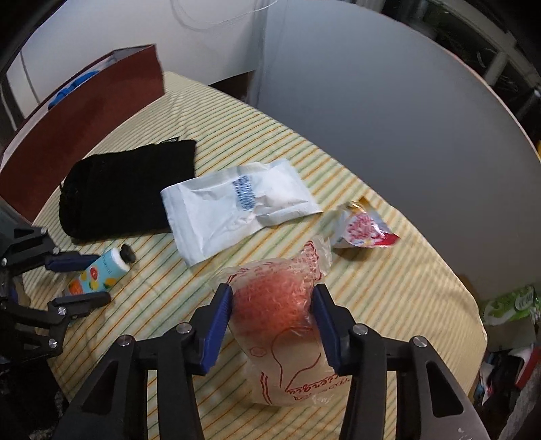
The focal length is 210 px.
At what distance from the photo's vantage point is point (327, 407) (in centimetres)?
11.7

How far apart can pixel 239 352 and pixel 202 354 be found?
77mm

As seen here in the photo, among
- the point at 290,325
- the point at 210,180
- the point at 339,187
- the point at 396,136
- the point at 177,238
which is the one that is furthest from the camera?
the point at 396,136

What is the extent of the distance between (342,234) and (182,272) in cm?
13.0

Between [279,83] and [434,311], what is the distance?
0.68 metres

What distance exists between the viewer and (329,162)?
0.21 m

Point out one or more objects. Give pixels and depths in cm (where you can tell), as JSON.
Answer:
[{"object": "dark red box", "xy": [78, 112]}, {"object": "small red-and-white coffee creamer sachet", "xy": [363, 230], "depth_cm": 16.2}]

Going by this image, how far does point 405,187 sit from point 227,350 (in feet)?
1.85

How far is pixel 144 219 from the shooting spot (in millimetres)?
156

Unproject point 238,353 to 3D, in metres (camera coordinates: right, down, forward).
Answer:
(-0.024, 0.084, 0.130)

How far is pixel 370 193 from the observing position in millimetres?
200

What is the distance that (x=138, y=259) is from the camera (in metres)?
0.15

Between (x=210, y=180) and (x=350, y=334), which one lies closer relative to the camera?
(x=350, y=334)

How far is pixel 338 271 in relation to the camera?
16.3 centimetres

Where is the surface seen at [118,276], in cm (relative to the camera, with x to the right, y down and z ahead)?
(-12.1, 3.2, 12.9)

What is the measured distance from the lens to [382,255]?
173 millimetres

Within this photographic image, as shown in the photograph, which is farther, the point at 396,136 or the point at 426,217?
the point at 426,217

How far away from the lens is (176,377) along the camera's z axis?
0.05 m
